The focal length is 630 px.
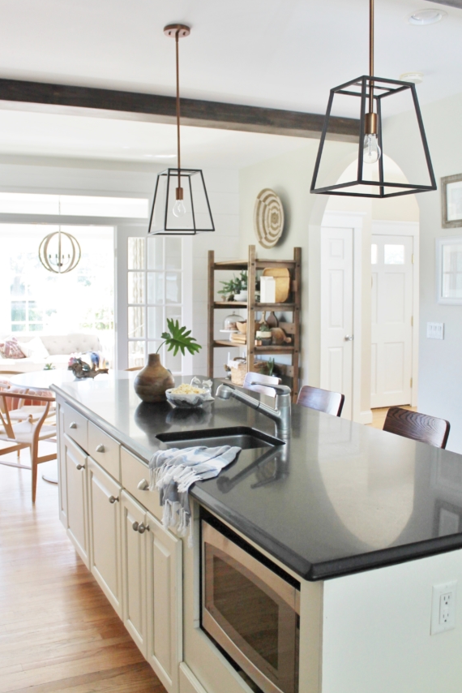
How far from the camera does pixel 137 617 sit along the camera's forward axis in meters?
2.26

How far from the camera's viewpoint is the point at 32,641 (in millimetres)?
2629

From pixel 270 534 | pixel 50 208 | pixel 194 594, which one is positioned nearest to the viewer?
pixel 270 534

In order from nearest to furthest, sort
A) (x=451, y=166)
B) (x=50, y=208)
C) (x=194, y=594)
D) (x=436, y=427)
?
(x=194, y=594)
(x=436, y=427)
(x=451, y=166)
(x=50, y=208)

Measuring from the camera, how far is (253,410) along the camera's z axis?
271 cm

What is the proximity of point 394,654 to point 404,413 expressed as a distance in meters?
1.35

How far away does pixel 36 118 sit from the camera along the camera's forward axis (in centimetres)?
441

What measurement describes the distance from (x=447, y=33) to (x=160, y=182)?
3652 mm

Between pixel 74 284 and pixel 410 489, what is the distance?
385 inches

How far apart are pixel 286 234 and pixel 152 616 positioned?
3.98m

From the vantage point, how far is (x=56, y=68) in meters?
3.35

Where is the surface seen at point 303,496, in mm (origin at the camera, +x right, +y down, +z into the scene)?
(183, 377, 1606)

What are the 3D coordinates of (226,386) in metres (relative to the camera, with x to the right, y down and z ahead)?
(-0.02, 0.16, 2.58)

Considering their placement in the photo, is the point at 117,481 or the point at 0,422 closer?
the point at 117,481

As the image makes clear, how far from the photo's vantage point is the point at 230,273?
6.44 meters

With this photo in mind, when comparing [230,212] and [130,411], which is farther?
[230,212]

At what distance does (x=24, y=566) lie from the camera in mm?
3340

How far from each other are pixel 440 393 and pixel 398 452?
84.3 inches

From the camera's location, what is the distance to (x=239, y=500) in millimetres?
1564

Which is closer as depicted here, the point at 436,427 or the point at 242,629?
the point at 242,629

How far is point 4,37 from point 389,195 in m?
2.16

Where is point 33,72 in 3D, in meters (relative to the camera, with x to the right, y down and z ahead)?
(-1.09, -1.51, 3.42)

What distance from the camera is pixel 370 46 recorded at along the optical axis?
1.54m
